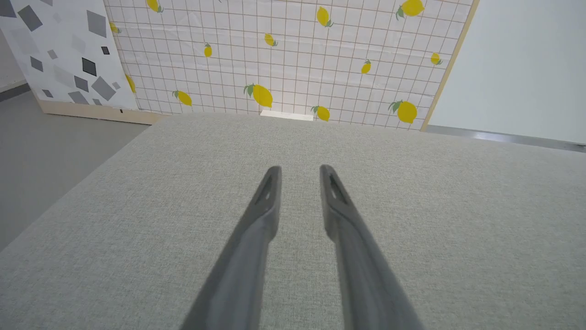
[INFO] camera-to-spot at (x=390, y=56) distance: 80 cm
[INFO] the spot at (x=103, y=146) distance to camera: 95 cm
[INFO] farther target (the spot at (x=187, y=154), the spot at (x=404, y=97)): the spot at (x=404, y=97)
